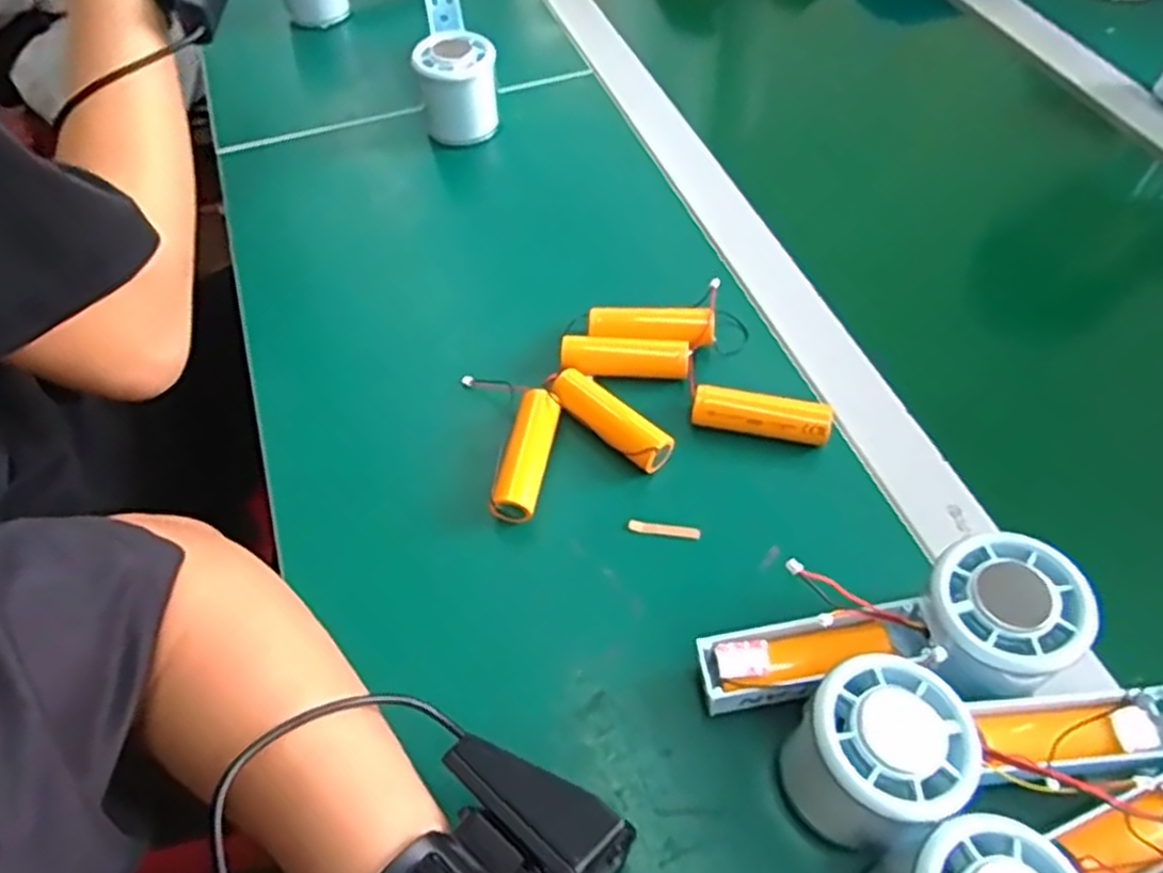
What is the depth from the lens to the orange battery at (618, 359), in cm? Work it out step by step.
Edge pixels: (559, 353), (689, 362)
True size across the view ≈ 7.3 cm
Apparent size = sqrt((689 - 559)^2 + (362 - 353)^2) = 130 px
Focal length ≈ 800 px
Distance from the camera = focal length * true size / apparent size = 800 * 7.3 / 130 = 44.9 cm
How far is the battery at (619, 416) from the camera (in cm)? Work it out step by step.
Edge pixels: (551, 376), (667, 461)
True size across the view ≈ 7.6 cm
Apparent size = sqrt((667 - 551)^2 + (461 - 376)^2) = 144 px
Distance from the camera = focal length * true size / apparent size = 800 * 7.6 / 144 = 42.2 cm
